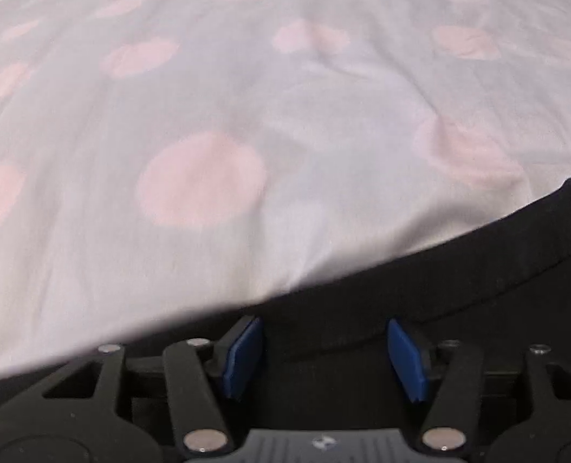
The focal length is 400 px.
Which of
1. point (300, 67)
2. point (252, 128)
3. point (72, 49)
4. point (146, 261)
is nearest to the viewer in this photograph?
point (146, 261)

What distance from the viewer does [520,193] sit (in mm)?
192

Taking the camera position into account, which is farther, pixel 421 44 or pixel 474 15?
pixel 474 15

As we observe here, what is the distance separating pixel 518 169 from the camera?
20.4 cm

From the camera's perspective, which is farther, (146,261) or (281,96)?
(281,96)

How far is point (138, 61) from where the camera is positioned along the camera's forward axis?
0.300 metres

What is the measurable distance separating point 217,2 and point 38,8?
0.322 m

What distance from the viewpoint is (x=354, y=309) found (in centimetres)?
13.3

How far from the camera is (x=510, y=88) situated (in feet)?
0.871

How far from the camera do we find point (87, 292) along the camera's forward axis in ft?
0.536

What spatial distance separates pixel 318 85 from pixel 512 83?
159 millimetres

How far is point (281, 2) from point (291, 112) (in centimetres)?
22.0

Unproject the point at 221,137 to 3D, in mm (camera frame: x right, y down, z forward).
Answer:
(-38, -54, 228)

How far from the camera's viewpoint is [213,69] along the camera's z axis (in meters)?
0.282

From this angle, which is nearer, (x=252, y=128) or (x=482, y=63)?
(x=252, y=128)

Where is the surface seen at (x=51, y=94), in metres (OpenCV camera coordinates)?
(-0.192, -0.108, 0.275)

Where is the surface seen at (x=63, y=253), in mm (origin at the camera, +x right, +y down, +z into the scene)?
(-109, 11, 177)

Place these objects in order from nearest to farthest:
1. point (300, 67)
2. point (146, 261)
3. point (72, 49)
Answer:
point (146, 261) → point (300, 67) → point (72, 49)

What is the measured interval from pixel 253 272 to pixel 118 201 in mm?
84

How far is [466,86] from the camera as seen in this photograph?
26.3cm

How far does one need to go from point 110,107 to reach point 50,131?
0.046 meters

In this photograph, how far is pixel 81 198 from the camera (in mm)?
199

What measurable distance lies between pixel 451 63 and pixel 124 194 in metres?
0.263
